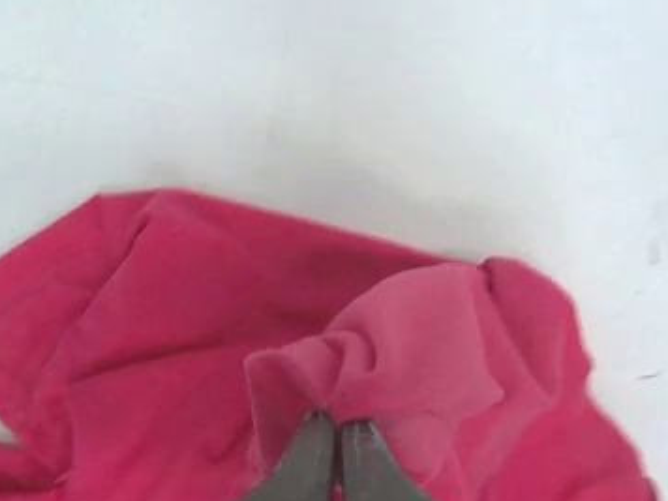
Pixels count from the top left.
Q1. What's the depth to point (319, 258), in inches? Round it. Just the number.
A1. 15

Q2. Depth to point (276, 220), please. In inches, please. Round it. Just the number.
A2. 15

Q3. how far between point (545, 312) and point (432, 149)
In inches, please. Round it. Just the number.
A3. 4

Q4. Can you tell how far point (620, 475) is from the camera, in inches? Round it. Just the number.
A4. 14

